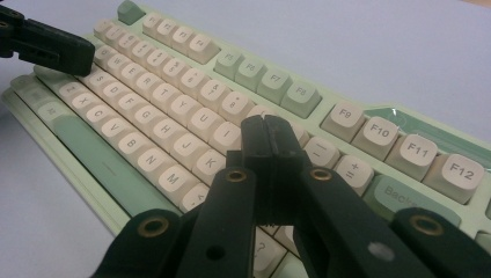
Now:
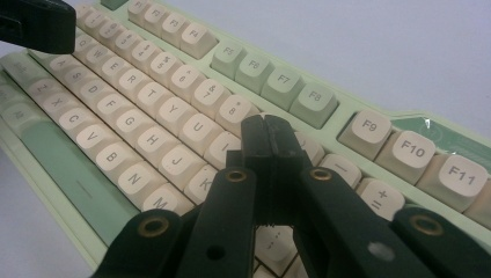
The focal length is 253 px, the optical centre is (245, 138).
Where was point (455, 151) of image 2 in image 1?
[416, 133]
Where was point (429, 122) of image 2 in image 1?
[394, 111]
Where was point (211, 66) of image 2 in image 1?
[214, 69]
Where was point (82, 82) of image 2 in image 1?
[105, 84]
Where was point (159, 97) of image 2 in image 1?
[170, 95]
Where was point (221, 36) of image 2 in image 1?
[223, 45]
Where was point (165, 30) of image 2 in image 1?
[175, 41]
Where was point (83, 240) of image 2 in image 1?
[108, 210]
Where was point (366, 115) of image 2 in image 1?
[342, 105]
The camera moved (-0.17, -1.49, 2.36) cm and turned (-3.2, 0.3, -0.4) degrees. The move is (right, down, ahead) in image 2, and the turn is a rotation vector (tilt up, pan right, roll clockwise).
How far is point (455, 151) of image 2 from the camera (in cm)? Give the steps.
Same point in image 1: (416, 133)
Lens distortion: small
With the camera's turn undone = (416, 133) rotated by (3.2, -0.3, 0.4) degrees = (415, 120)
Disparity in x = 415 − 455 = -40 px
Pixels from centre = 415 − 245 = 170 px
Depth = (focal length × move right − pixels from centre × move ahead) ÷ disparity = (253 × (-0.17) − 170 × 2.36) ÷ (-40) = (-43.01 − 401.2) ÷ (-40) = -444.21 ÷ (-40) = 11.1 cm
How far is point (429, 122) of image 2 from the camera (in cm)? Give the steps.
Same point in image 1: (394, 111)
Lens distortion: small
With the camera's turn undone = (394, 111) rotated by (3.2, -0.3, 0.4) degrees = (394, 98)
Disparity in x = 394 − 429 = -35 px
Pixels from centre = 394 − 245 = 149 px
Depth = (focal length × move right − pixels from centre × move ahead) ÷ disparity = (253 × (-0.17) − 149 × 2.36) ÷ (-35) = (-43.01 − 351.64) ÷ (-35) = -394.65 ÷ (-35) = 11.3 cm
